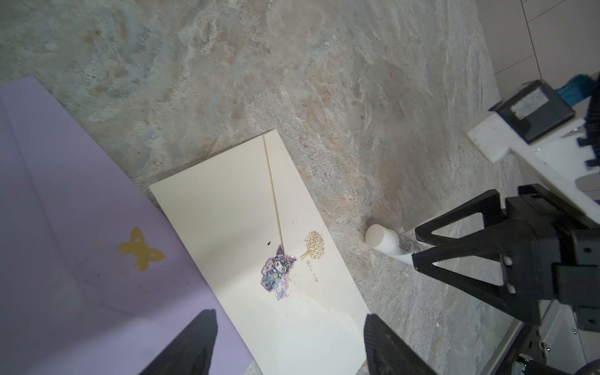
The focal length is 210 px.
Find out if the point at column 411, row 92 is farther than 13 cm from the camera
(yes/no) yes
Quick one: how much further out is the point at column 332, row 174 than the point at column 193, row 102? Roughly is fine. Something like 5 cm.
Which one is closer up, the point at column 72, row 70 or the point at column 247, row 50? The point at column 72, row 70, it seems.
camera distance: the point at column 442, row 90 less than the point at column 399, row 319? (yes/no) no
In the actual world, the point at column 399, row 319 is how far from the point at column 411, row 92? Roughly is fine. Best guess: 28 cm.
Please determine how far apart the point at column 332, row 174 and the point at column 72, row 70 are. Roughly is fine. They're about 21 cm apart.
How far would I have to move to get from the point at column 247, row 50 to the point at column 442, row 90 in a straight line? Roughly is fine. Best guess: 32 cm.
